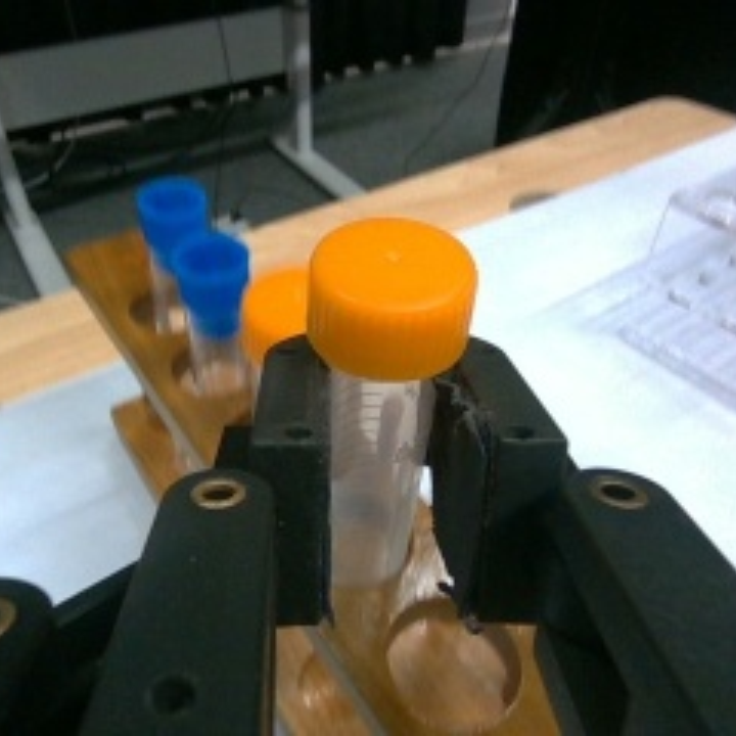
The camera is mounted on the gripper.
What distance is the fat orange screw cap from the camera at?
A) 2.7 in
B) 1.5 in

A)

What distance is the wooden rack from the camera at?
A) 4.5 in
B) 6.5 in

A)

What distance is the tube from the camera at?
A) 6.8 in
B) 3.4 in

B)

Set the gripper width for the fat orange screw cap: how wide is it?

0.7 in

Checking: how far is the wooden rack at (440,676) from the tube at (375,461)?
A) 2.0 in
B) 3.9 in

A)

